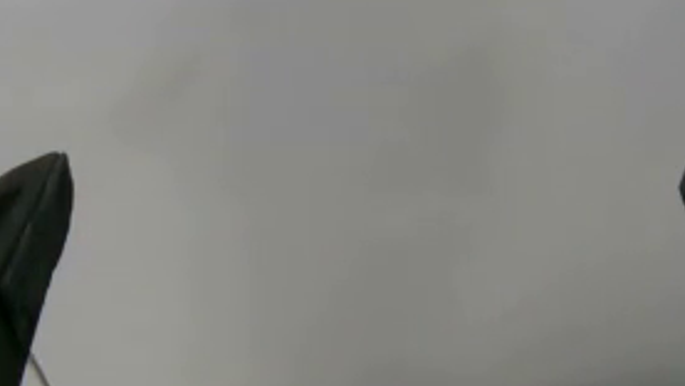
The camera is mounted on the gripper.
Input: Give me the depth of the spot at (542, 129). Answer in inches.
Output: 10.9 inches
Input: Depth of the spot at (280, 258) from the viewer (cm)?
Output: 29.4 centimetres
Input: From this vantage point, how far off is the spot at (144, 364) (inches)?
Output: 12.8 inches
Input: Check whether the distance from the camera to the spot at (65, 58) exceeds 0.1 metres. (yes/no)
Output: yes
